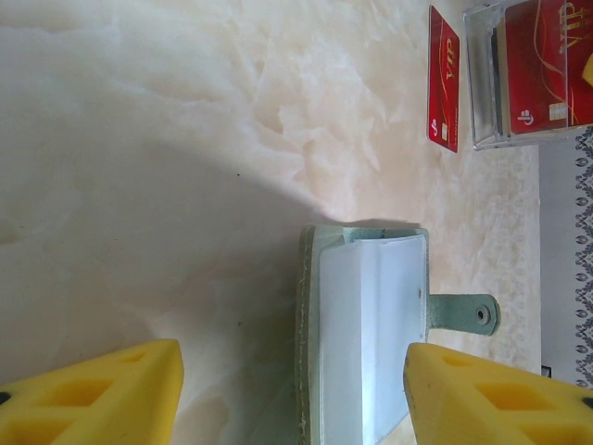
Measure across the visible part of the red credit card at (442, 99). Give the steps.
True span ≈ 8.5 cm
Opposite edges: (442, 145), (444, 21)
Span in pixels = √((444 - 442)² + (145 - 21)²) = 124 px
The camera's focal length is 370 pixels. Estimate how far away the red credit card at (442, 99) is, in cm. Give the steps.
Distance from the camera = focal length · true span / span in pixels = 370 · 8.5 / 124 = 25.4 cm
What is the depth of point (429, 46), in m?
0.228
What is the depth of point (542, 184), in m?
0.576
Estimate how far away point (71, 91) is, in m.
0.082
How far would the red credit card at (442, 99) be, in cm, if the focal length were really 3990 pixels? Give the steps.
Distance from the camera = focal length · true span / span in pixels = 3990 · 8.5 / 124 = 273.5 cm
